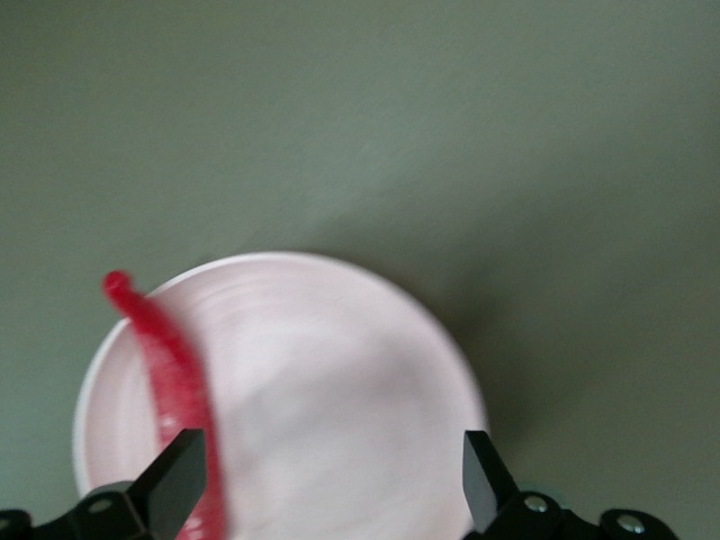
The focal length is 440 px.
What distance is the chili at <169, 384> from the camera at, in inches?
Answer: 8.0
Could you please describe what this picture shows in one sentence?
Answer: A long red chili pepper lies over the left side of a pale, round plate on a plain greyish-green surface, with two black gripper jaws at the bottom of the view.
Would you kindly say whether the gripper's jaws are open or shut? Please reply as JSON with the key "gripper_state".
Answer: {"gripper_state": "open"}
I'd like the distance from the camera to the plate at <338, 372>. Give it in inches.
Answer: 8.7
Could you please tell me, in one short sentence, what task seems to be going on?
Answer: The gripper seems to be picking up a red chili from a plate or placing it there.
